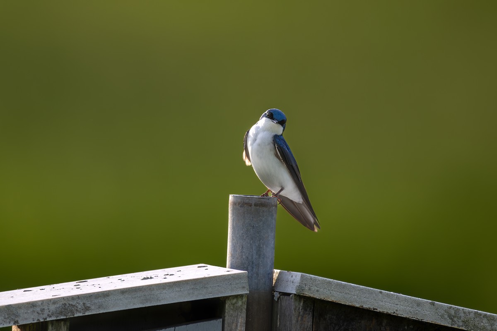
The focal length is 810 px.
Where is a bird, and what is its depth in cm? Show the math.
Pixel: (278, 166)
Opposite edges: (257, 122), (312, 230)
Apparent size = sqrt((312 - 257)**2 + (230 - 122)**2) = 121 px
Real size ~ 12.0 cm
Distance = focal length * real size / apparent size = 810 * 12.0 / 121 = 80.3 cm
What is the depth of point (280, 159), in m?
0.788
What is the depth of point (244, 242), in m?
0.613
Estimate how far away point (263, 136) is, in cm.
79.4
